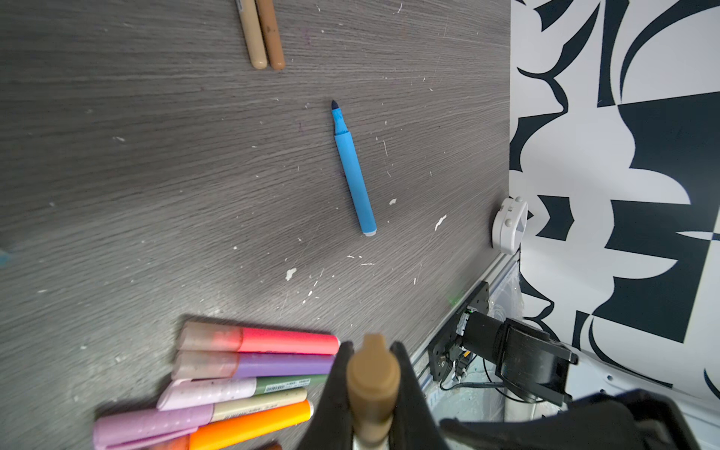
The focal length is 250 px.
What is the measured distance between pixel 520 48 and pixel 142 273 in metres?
0.68

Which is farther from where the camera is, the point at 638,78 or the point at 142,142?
the point at 638,78

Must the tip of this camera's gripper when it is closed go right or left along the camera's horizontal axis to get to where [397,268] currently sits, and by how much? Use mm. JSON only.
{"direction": "right", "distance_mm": 36}

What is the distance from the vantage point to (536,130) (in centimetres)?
54.6

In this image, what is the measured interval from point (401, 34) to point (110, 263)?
302 mm

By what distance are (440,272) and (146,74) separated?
37.4cm

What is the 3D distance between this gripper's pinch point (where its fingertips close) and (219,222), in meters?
0.14

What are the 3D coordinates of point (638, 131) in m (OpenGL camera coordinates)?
(0.471, 0.137, -0.439)

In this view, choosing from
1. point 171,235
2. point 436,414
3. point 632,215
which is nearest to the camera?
point 171,235

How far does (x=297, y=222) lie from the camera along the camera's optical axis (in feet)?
0.69

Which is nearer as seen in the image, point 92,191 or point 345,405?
point 345,405

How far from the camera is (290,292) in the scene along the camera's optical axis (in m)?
0.21

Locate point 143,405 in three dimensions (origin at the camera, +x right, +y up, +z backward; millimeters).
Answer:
(-138, -109, -153)

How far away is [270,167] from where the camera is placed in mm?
190

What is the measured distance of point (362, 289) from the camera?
272mm

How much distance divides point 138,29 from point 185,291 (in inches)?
5.57

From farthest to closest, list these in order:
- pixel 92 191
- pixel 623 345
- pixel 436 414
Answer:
pixel 623 345, pixel 436 414, pixel 92 191

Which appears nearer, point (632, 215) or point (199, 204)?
point (199, 204)

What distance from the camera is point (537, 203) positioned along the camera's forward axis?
1.922 ft

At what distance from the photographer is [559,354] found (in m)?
0.33

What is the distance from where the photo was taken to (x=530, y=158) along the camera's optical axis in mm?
569

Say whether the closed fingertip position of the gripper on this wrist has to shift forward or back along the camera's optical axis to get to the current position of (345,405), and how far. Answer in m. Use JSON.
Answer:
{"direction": "back", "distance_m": 0.030}

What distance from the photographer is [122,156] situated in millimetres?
135

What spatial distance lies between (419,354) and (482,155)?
1.062 ft

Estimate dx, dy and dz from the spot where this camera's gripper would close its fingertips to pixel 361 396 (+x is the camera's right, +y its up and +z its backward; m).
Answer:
(-0.001, 0.011, 0.035)

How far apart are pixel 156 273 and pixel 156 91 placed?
0.10 meters

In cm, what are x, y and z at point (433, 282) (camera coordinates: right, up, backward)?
(9.6, -9.3, -37.4)
